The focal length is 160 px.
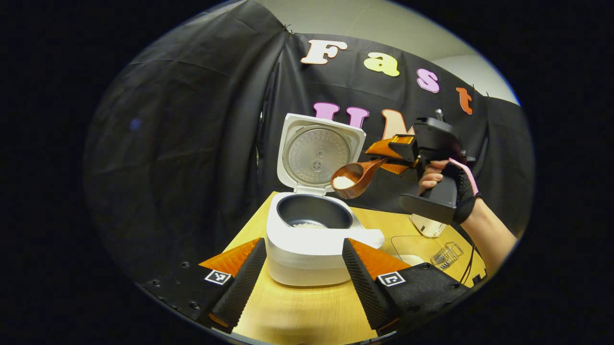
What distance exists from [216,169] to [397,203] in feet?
3.283

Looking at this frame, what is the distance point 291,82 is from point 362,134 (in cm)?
65.8

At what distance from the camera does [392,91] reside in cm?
65.6

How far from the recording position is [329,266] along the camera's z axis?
211 mm

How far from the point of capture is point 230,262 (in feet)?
0.284

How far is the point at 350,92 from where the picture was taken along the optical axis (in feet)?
2.366

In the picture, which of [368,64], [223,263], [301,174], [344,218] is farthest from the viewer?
[368,64]

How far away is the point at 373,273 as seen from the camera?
0.074 metres

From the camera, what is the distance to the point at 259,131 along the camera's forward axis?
791 millimetres

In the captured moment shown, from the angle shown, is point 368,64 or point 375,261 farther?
point 368,64

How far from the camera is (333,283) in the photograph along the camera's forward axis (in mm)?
267

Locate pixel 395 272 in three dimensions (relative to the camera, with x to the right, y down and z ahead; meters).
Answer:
(0.054, 0.068, 0.064)

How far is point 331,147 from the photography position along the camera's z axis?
42.1cm

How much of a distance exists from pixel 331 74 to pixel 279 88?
0.323m

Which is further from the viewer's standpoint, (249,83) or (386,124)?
(386,124)

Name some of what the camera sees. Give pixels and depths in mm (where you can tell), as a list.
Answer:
- wooden spoon [352, 178]
- clear tray [407, 247]
- white rice cooker [307, 247]: 206 mm
- wire chopstick holder [446, 254]

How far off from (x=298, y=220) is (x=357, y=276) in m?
0.387

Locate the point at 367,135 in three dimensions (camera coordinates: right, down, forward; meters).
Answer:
(0.325, -0.247, 0.758)
